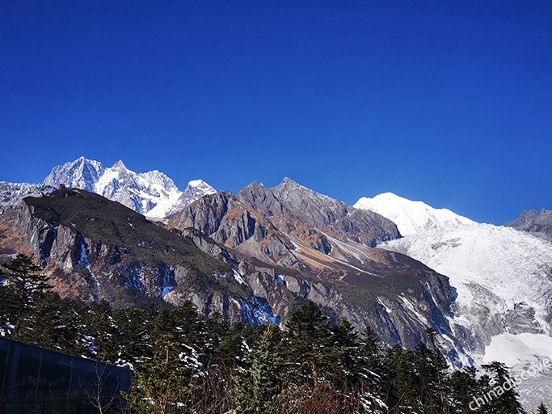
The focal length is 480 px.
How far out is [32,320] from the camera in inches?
1895

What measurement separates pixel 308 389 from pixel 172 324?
95.0 feet

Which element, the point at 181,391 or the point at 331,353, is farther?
the point at 331,353

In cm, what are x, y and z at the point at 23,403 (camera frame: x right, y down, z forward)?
(-949, 739, 1823)

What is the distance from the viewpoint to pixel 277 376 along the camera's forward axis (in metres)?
20.9

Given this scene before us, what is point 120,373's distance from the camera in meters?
26.7

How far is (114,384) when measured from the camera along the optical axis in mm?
26014

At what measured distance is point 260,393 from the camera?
1874 centimetres

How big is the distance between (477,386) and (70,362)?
60.3 m

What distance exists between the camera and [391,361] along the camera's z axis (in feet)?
220

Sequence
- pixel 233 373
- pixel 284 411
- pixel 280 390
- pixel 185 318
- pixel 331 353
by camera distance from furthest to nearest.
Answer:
pixel 185 318 → pixel 331 353 → pixel 233 373 → pixel 280 390 → pixel 284 411

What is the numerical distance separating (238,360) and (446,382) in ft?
105

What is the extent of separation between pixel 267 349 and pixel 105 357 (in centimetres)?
3331

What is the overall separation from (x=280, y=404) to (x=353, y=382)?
29508mm

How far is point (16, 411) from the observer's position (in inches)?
703

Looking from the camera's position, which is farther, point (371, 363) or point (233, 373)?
point (371, 363)

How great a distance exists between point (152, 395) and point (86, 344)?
33679 millimetres

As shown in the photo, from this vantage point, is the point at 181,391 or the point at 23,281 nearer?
the point at 181,391

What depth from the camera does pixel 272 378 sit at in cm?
1969

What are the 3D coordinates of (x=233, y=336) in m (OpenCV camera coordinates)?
(-4.57, 14.17, 52.39)

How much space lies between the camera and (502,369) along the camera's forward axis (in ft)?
186

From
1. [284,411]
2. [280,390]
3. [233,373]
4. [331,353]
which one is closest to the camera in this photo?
[284,411]

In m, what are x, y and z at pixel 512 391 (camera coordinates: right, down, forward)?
(28.76, 22.46, 57.81)
